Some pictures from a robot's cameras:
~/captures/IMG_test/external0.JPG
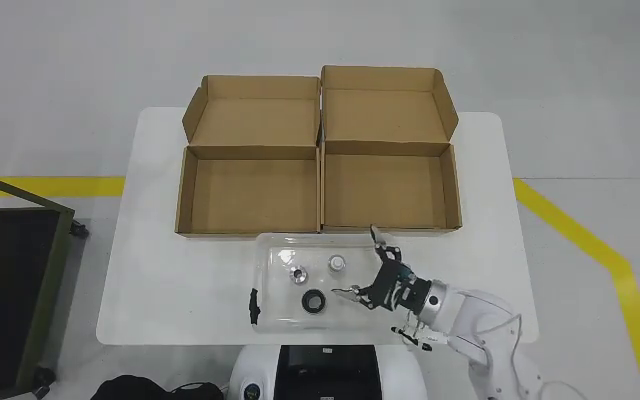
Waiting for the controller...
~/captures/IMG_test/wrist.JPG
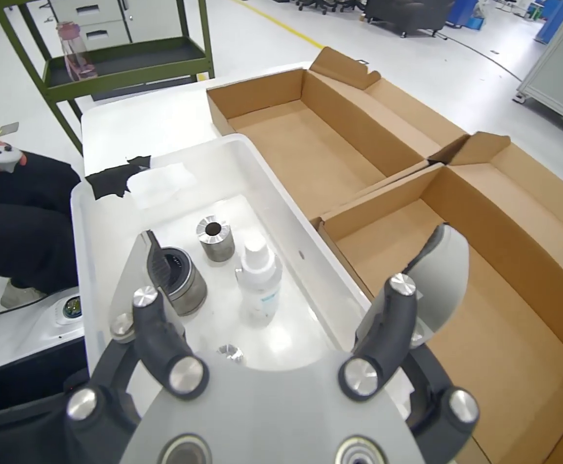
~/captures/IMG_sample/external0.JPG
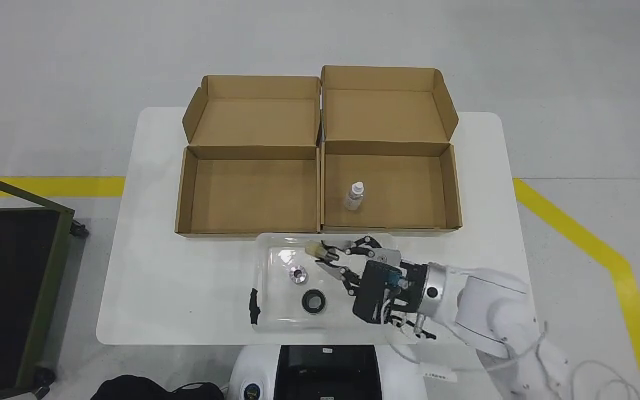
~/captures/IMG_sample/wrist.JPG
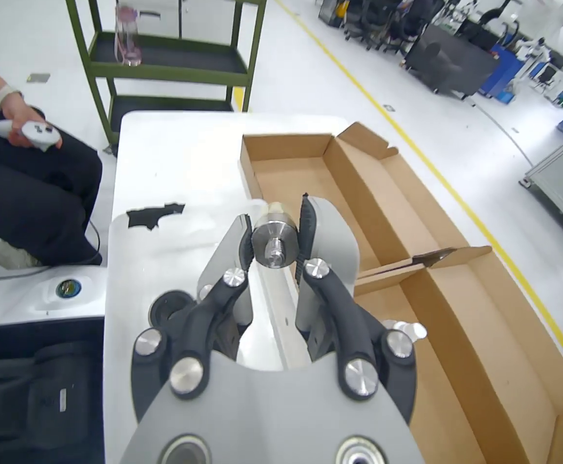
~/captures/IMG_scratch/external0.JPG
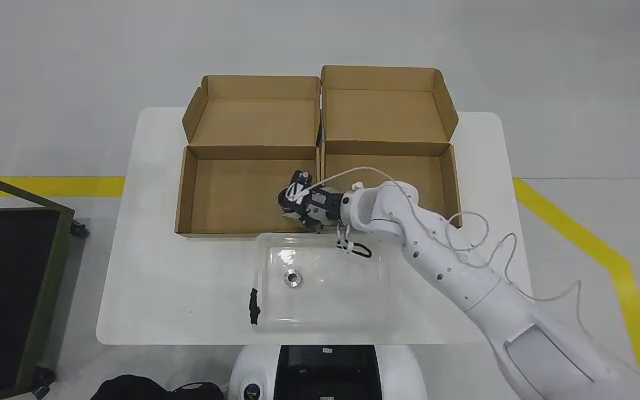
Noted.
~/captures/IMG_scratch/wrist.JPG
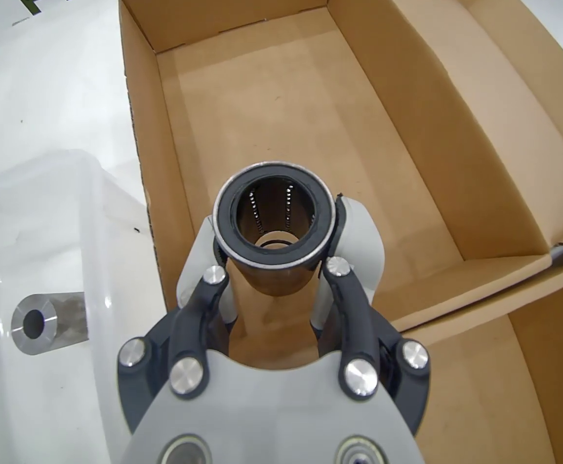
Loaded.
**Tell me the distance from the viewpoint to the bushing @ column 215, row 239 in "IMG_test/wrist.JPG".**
roughly 25.7 centimetres

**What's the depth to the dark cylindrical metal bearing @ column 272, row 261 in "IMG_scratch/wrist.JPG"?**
roughly 9.7 centimetres

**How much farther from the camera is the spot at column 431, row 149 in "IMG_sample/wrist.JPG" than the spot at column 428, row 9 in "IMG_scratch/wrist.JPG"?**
166.9 centimetres

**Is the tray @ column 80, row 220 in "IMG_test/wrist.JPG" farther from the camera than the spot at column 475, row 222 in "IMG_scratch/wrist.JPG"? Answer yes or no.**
yes

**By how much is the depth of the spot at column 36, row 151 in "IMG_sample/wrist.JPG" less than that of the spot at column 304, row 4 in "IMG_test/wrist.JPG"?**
247.5 centimetres

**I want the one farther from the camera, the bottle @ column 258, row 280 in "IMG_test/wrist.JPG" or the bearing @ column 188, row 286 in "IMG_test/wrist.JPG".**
the bearing

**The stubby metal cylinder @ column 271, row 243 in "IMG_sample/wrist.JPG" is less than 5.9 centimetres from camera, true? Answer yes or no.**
no

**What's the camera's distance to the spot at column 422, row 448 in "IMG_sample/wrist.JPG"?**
roughly 29.9 centimetres

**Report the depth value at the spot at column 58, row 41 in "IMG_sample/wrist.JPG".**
roughly 152.2 centimetres

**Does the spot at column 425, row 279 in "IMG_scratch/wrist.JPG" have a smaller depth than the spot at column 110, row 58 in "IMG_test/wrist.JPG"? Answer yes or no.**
yes

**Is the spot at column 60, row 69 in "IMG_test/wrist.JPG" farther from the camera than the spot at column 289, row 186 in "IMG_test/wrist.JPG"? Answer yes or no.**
yes

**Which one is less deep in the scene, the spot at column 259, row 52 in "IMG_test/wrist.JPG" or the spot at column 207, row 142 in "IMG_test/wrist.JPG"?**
the spot at column 207, row 142 in "IMG_test/wrist.JPG"

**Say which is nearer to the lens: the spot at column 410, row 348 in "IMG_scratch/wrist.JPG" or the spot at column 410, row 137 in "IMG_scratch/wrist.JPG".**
the spot at column 410, row 348 in "IMG_scratch/wrist.JPG"

